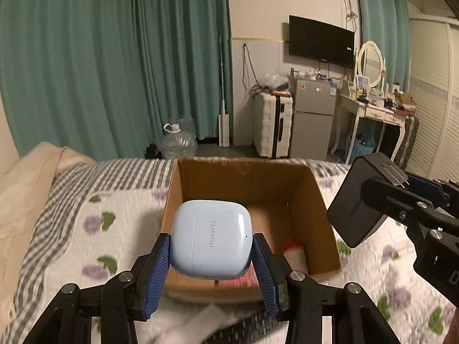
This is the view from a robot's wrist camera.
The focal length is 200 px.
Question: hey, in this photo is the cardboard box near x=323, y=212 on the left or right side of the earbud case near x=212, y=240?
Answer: right

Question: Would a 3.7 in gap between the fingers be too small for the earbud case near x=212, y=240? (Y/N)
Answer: N

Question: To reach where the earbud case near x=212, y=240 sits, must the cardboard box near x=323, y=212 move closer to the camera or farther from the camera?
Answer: closer

